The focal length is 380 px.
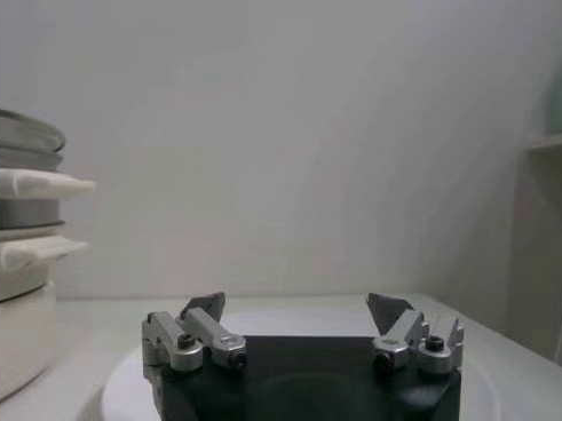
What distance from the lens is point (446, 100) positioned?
71.2cm

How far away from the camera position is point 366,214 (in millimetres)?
706

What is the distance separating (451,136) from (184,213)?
0.522 meters

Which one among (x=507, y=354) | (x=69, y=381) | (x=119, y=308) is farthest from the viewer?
(x=119, y=308)

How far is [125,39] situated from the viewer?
0.643m

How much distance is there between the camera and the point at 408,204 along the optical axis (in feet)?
2.347

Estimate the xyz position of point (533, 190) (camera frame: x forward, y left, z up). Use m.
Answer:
(0.748, -0.507, 0.040)

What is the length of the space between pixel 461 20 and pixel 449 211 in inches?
14.23

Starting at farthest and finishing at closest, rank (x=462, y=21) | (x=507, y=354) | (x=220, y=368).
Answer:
(x=462, y=21) > (x=507, y=354) > (x=220, y=368)

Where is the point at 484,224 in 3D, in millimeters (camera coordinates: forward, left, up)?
(738, -403, -28)

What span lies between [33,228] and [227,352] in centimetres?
26.9

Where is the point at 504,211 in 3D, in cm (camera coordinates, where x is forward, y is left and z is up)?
(74.2, -44.4, -0.1)

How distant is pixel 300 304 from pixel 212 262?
0.577 ft

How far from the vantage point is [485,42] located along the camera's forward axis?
2.340 feet

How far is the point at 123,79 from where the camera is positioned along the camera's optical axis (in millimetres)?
647

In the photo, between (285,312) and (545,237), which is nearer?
(285,312)

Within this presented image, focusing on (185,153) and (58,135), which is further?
(185,153)

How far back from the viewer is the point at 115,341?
466mm

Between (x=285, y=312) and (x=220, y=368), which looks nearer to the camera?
(x=220, y=368)

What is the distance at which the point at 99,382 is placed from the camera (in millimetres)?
360

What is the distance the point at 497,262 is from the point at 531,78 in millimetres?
368

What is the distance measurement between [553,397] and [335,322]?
0.252 metres

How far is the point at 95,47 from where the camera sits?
2.099 feet
